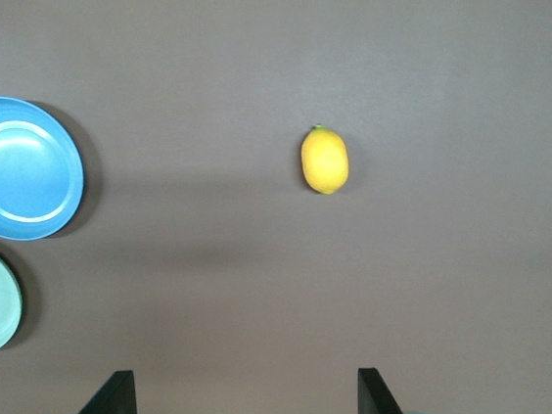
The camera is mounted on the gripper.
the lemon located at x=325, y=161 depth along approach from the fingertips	0.33 metres
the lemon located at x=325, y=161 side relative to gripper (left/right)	Right
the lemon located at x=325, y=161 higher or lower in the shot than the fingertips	Higher
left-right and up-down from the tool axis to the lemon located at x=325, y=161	Right: 0.08 metres / up: 0.12 metres
